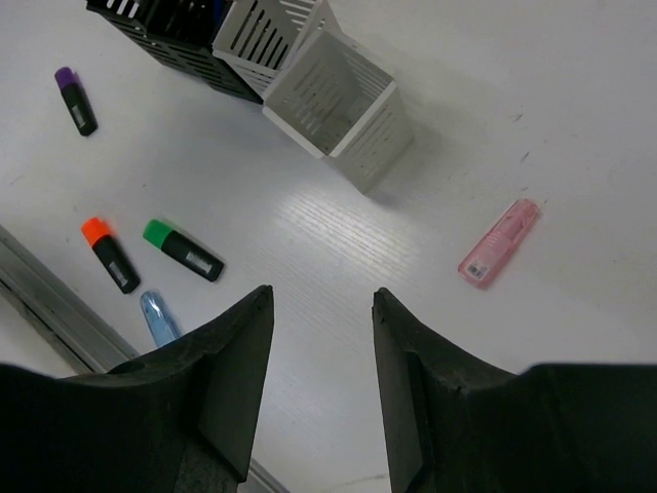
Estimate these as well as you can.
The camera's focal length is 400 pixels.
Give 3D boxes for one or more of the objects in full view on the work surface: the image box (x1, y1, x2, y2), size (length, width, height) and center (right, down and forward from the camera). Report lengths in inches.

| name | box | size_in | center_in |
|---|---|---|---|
| white plastic basket | [263, 31, 414, 193] | [3.4, 3.3, 4.1] | [0.6, -4.3, 13.7] |
| green and black highlighter | [143, 220, 225, 281] | [4.1, 1.0, 0.6] | [-6.1, 0.1, 17.3] |
| orange and black highlighter | [81, 217, 141, 294] | [4.1, 1.0, 0.6] | [-9.9, 0.4, 18.6] |

